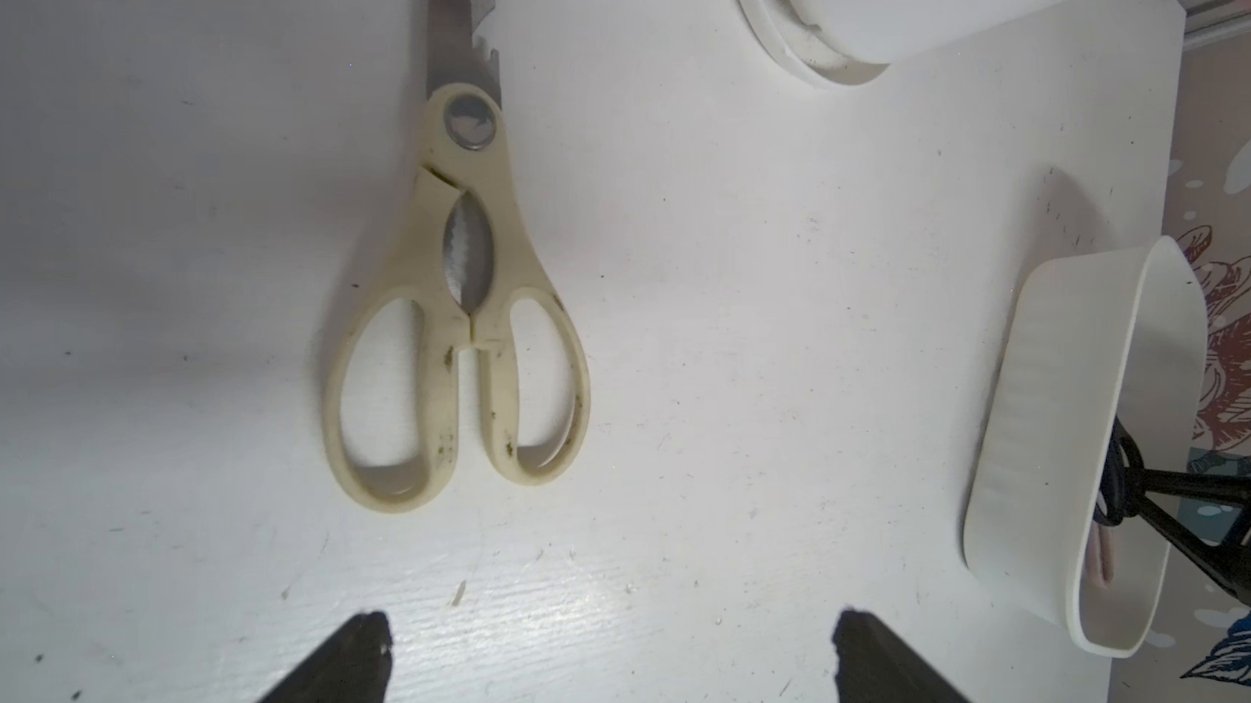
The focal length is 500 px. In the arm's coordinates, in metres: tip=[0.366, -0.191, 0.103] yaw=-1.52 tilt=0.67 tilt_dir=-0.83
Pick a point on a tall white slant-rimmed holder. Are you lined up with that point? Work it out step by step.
Tall white slant-rimmed holder: pixel (1104, 355)
Where the gripper would land if it went straight down: (479, 493)
Offset right in the image ~ 0.344 m
Offset up in the image ~ 0.034 m
Image right, in the arm's axes = (cos(yaw), sin(yaw)) = (cos(-1.52), sin(-1.52)) = (0.051, -0.999)
Image up, in the arm's axes = (-sin(yaw), cos(yaw)) = (0.999, 0.051)
Move = offset right * image right + offset up * image up = 0.344 * (0.051, -0.999) + 0.034 * (0.999, 0.051) = (0.052, -0.342) m
Goal = tip + move = (0.366, -0.191) + (0.052, -0.342) = (0.418, -0.533) m
Distance to move = sqrt(0.052**2 + (-0.342)**2) = 0.346 m
Lined up (within 0.02 m)? 0.346 >= 0.02, so no
